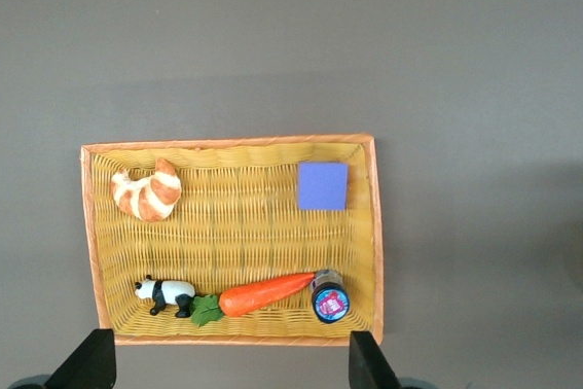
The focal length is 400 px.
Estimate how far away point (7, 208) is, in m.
0.620
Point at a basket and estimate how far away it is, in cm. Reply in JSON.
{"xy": [237, 230], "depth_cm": 59.4}
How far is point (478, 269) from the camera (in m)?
0.578
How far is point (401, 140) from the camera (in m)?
0.569
